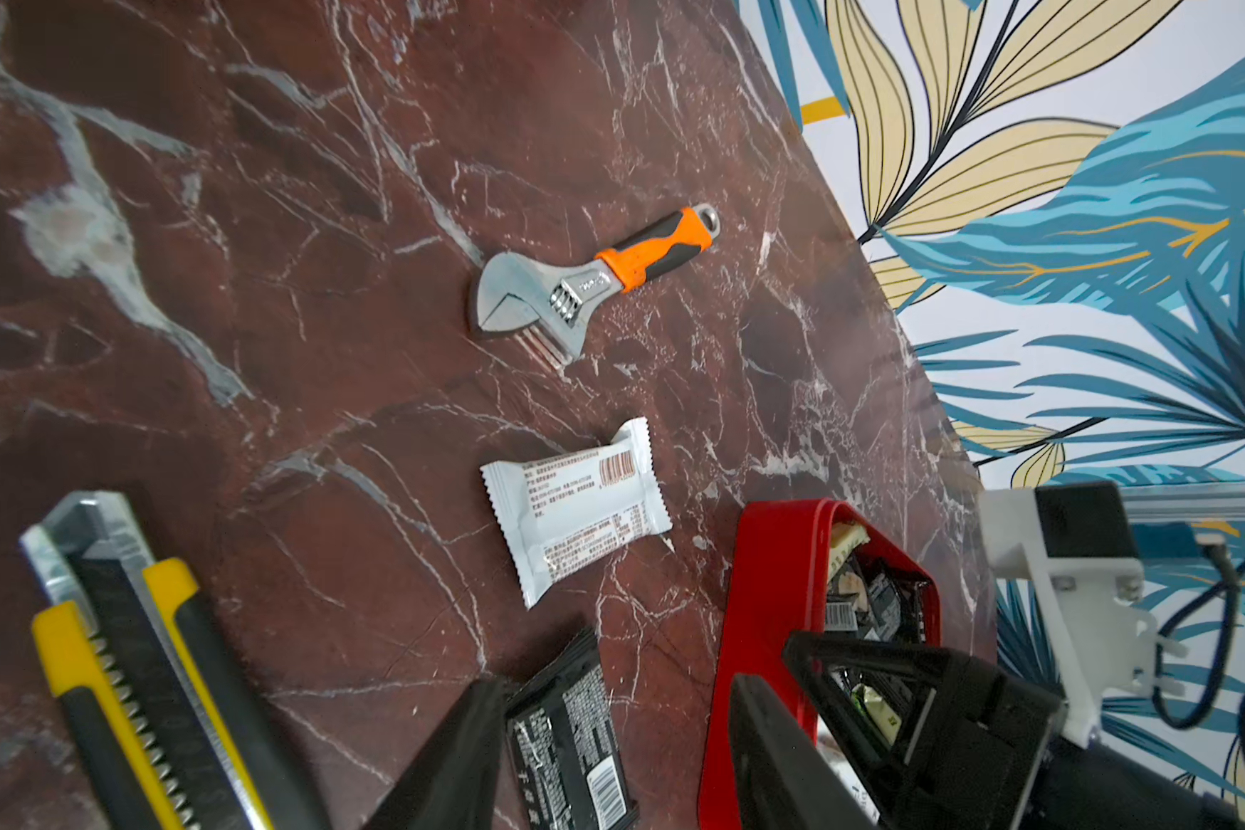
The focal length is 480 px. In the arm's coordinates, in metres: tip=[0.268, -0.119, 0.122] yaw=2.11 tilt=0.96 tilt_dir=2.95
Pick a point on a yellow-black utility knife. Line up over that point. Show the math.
Yellow-black utility knife: at (196, 775)
Going straight down, the gripper lands at: (403, 619)
Gap right in the picture ≈ -0.055 m
Gap up in the picture ≈ -0.029 m
Picture right, in the arm's axes = (cos(yaw), sin(yaw)) = (cos(2.11), sin(2.11)) = (-0.513, 0.858)
Picture up, in the arm's axes = (-sin(yaw), cos(yaw)) = (-0.858, -0.513)
Move = gap right · picture right + gap up · picture up = -0.055 · (-0.513, 0.858) + (-0.029) · (-0.858, -0.513) = (0.053, -0.032) m
Target = tip + move = (0.268, -0.119) + (0.053, -0.032) = (0.321, -0.151) m
Length of the move = √(0.053² + (-0.032)²) = 0.062 m
Already lined up (within 0.02 m)? 0.062 ≥ 0.02, so no
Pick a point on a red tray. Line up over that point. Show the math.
Red tray: at (779, 579)
Going straight down, the gripper lands at: (403, 619)
Gap right in the picture ≈ 0.192 m
Gap up in the picture ≈ 0.002 m
Picture right, in the arm's axes = (cos(yaw), sin(yaw)) = (cos(2.11), sin(2.11)) = (-0.513, 0.858)
Picture up, in the arm's axes = (-sin(yaw), cos(yaw)) = (-0.858, -0.513)
Move = gap right · picture right + gap up · picture up = 0.192 · (-0.513, 0.858) + 0.002 · (-0.858, -0.513) = (-0.100, 0.164) m
Target = tip + move = (0.268, -0.119) + (-0.100, 0.164) = (0.168, 0.045) m
Length of the move = √((-0.100)² + 0.164²) = 0.192 m
Already lined up (within 0.02 m)? 0.192 ≥ 0.02, so no
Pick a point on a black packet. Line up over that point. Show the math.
Black packet: at (561, 734)
Going straight down, the gripper lands at: (403, 619)
Gap right in the picture ≈ 0.058 m
Gap up in the picture ≈ -0.047 m
Picture right, in the arm's axes = (cos(yaw), sin(yaw)) = (cos(2.11), sin(2.11)) = (-0.513, 0.858)
Picture up, in the arm's axes = (-sin(yaw), cos(yaw)) = (-0.858, -0.513)
Move = gap right · picture right + gap up · picture up = 0.058 · (-0.513, 0.858) + (-0.047) · (-0.858, -0.513) = (0.011, 0.074) m
Target = tip + move = (0.268, -0.119) + (0.011, 0.074) = (0.279, -0.045) m
Length of the move = √(0.011² + 0.074²) = 0.075 m
Already lined up (within 0.02 m)? 0.075 ≥ 0.02, so no
